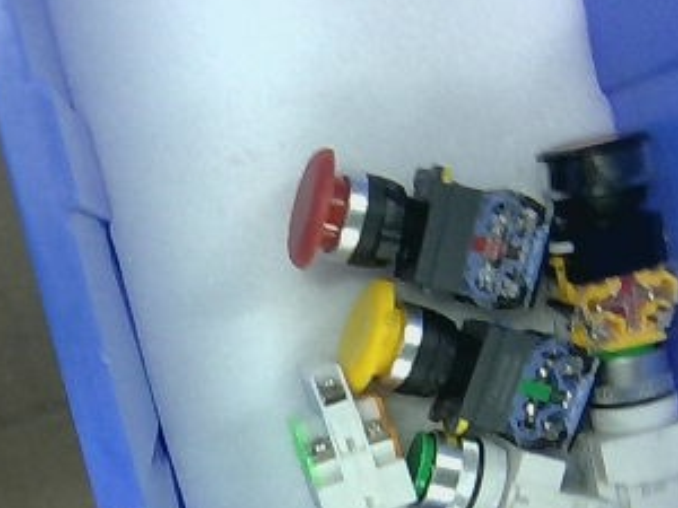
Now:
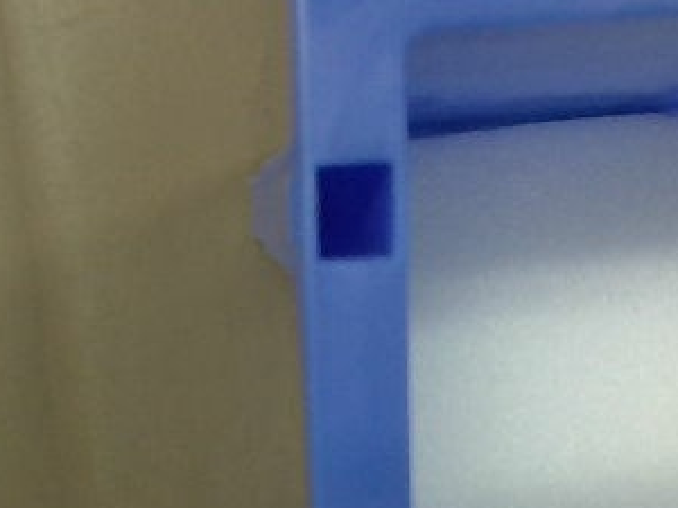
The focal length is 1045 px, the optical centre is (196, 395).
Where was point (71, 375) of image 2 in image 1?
out of view
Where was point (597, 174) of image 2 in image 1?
out of view
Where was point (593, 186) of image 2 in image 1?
out of view
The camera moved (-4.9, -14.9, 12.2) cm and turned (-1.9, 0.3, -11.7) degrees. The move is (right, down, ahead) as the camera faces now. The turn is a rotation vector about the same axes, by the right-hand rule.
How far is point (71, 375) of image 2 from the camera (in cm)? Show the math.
In image 1: out of view, so can't triangulate
Estimated depth ≈ 24.7 cm
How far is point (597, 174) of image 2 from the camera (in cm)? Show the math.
In image 1: out of view, so can't triangulate
Estimated depth ≈ 22.5 cm
